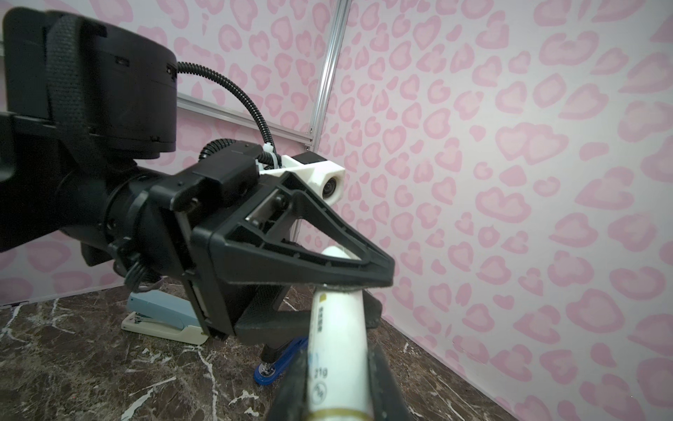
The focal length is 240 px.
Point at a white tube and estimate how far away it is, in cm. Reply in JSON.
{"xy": [337, 385], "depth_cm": 7.6}
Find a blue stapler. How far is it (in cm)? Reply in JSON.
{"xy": [162, 316], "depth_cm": 41.5}
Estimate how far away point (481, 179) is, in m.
0.55
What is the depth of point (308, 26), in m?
0.73
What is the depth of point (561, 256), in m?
0.46
